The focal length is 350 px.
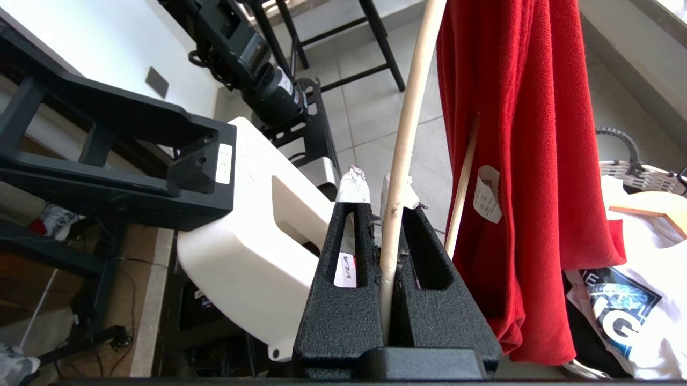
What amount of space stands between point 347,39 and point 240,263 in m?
1.594

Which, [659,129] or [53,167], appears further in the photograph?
[659,129]

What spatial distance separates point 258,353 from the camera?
45.0 centimetres

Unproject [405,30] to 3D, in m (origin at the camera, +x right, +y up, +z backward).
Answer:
(0.276, 0.748, -1.599)

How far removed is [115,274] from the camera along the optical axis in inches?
51.84

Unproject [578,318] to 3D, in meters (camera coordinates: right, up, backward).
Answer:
(0.352, -0.190, -0.521)

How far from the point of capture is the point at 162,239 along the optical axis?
1.406m

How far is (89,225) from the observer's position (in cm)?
143.1

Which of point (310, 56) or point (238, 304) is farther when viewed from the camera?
point (310, 56)

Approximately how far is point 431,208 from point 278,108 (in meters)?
0.631

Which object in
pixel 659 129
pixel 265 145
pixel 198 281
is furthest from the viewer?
pixel 659 129

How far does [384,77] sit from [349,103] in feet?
0.616

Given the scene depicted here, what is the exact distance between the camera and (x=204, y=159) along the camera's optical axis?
28.0 cm

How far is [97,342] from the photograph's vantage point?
1.113m

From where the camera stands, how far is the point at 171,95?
1381 mm

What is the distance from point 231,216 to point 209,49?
377 millimetres

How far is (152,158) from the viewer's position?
4.267ft

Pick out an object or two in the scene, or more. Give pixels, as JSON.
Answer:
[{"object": "hanger", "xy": [400, 149]}]
